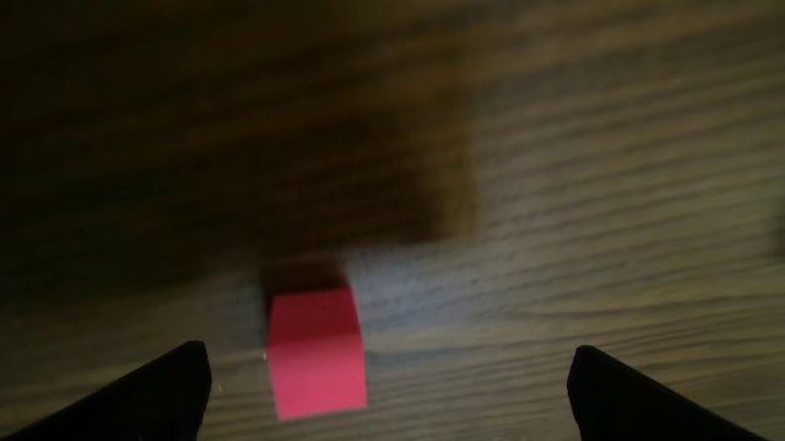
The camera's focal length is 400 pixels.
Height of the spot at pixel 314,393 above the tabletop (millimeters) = 30
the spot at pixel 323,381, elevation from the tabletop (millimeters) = 29
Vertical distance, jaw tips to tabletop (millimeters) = 38
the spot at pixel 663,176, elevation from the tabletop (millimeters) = 0
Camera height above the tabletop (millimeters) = 113
